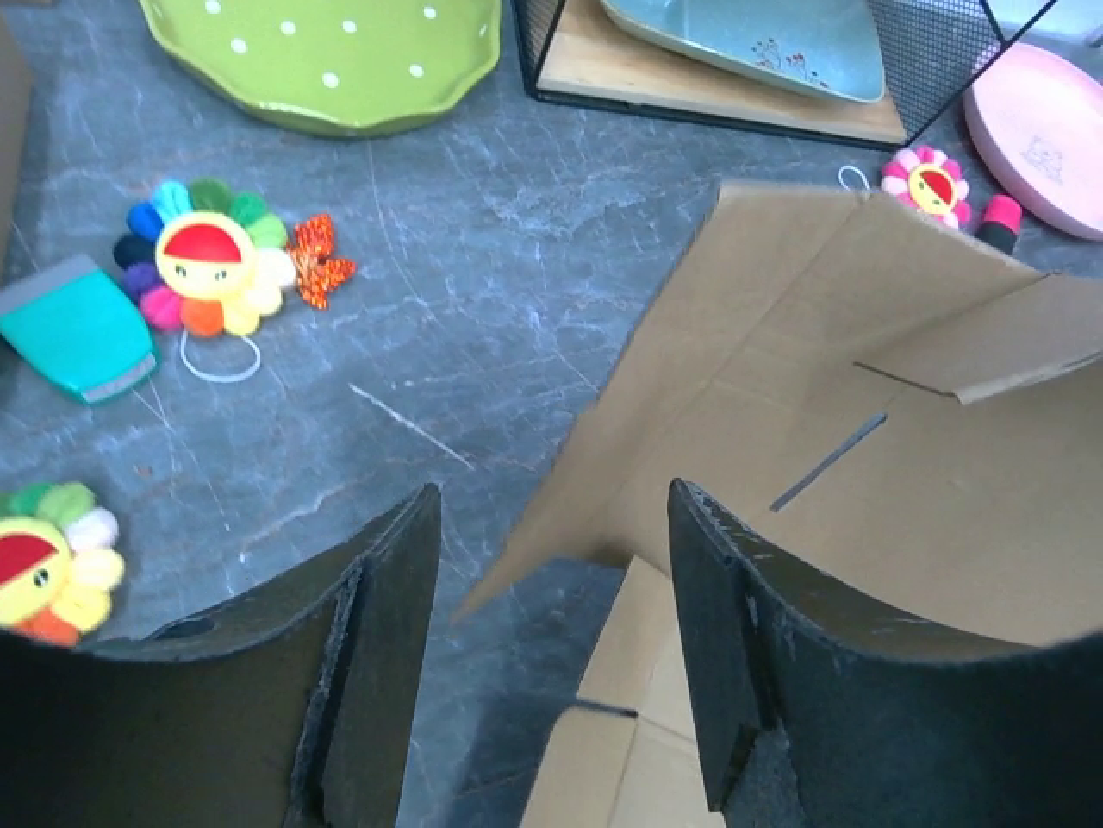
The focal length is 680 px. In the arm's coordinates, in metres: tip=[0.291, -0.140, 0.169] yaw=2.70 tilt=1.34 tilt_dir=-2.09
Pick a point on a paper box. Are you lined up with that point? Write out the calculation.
Paper box: at (864, 378)
Spot straight below the gripper: (447, 612)
Gap right in the picture: about 0.104 m
Gap up in the picture: about 0.052 m
Picture right, in the arm's axes = (cos(yaw), sin(yaw)) = (cos(2.70), sin(2.70)) = (-0.904, 0.427)
Picture up, in the arm's axes = (-sin(yaw), cos(yaw)) = (-0.427, -0.904)
Move = gap right * picture right + gap up * picture up = 0.104 * (-0.904, 0.427) + 0.052 * (-0.427, -0.904) = (-0.116, -0.003) m
Goal = tip + move = (0.291, -0.140) + (-0.116, -0.003) = (0.175, -0.143) m
Length of the move = sqrt((-0.116)^2 + (-0.003)^2) = 0.116 m
Lined up (within 0.02 m)? 0.116 >= 0.02, so no
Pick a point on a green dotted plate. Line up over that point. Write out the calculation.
Green dotted plate: at (323, 68)
Spot straight below the gripper: (447, 612)
Gap right in the picture: about -0.088 m
Gap up in the picture: about 0.276 m
Picture right, in the arm's axes = (cos(yaw), sin(yaw)) = (cos(2.70), sin(2.70)) = (-0.904, 0.427)
Picture up, in the arm's axes = (-sin(yaw), cos(yaw)) = (-0.427, -0.904)
Move = gap right * picture right + gap up * picture up = -0.088 * (-0.904, 0.427) + 0.276 * (-0.427, -0.904) = (-0.038, -0.287) m
Goal = tip + move = (0.291, -0.140) + (-0.038, -0.287) = (0.253, -0.427) m
Length of the move = sqrt((-0.038)^2 + (-0.287)^2) = 0.290 m
Lined up before moving (within 0.02 m)? 0.290 >= 0.02, so no
